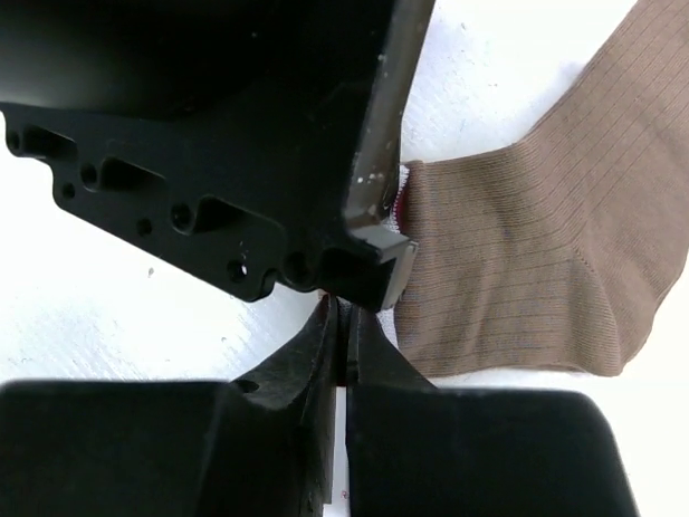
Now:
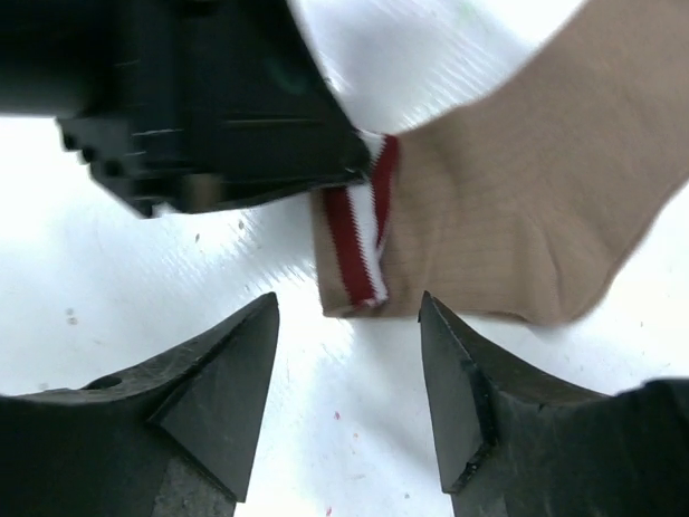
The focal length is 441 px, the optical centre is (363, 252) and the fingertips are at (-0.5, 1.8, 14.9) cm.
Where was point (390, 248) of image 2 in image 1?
[422, 296]
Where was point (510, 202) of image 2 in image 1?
[564, 247]
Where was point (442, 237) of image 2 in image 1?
[490, 285]
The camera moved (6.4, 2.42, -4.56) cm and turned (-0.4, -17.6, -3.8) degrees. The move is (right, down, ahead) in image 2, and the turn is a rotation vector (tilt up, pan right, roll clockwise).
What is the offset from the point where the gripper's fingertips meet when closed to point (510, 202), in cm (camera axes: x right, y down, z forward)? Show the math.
Same point in image 1: (564, 247)
Lens distortion: small
Without the rotation = (564, 247) rotated by (0.4, 17.6, 3.8) degrees = (761, 264)
Parallax in x = 761 − 510 = 251 px
Pixels from centre = 761 − 363 = 398 px
Depth = (focal length × move right − pixels from centre × move ahead) / parallax = (441 × 6.4 − 398 × (-4.56)) / 251 = (2822.4 − (-1814.88)) / 251 = 4637.28 / 251 = 18.5 cm
Right of the camera = (x − centre x) × depth / focal length = (510 − 363) × 18.5 / 441 = 6.2 cm
Down from the camera = (y − centre y) × depth / focal length = (202 − 252) × 18.5 / 441 = -2.1 cm
Offset = (right, down, depth) − fingertips = (6.2, -2.1, 18.5) − (-0.5, 1.8, 14.9) = (6.7, -3.9, 3.6) cm
Between the fingers? no
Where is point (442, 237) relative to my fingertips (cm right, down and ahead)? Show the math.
Same point in image 1: (490, 285)
Lens distortion: small
Without the rotation = (490, 285) rotated by (0.4, 17.6, 3.8) degrees = (653, 301)
Parallax in x = 653 − 442 = 211 px
Pixels from centre = 653 − 363 = 290 px
Depth = (focal length × move right − pixels from centre × move ahead) / parallax = (441 × 6.4 − 290 × (-4.56)) / 211 = (2822.4 − (-1322.4)) / 211 = 4144.8 / 211 = 19.6 cm
Right of the camera = (x − centre x) × depth / focal length = (442 − 363) × 19.6 / 441 = 3.5 cm
Down from the camera = (y − centre y) × depth / focal length = (237 − 252) × 19.6 / 441 = -0.7 cm
Offset = (right, down, depth) − fingertips = (3.5, -0.7, 19.6) − (-0.5, 1.8, 14.9) = (4.0, -2.5, 4.7) cm
Between the fingers? no
